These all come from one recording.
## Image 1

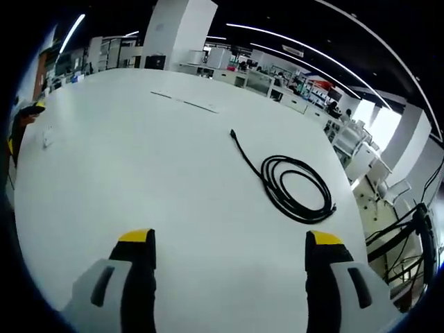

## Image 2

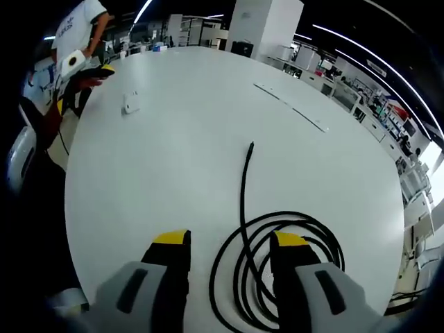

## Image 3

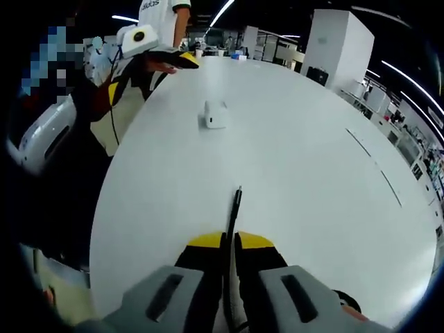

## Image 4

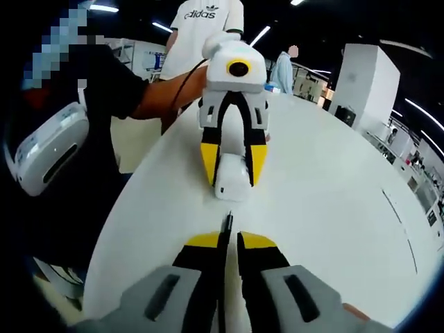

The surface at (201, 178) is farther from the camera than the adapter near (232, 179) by 4 cm.
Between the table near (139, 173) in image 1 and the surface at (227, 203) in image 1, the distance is 13 cm.
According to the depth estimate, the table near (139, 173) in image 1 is 17 cm from the camera.
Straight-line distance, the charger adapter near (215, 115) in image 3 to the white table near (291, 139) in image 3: 14 cm.
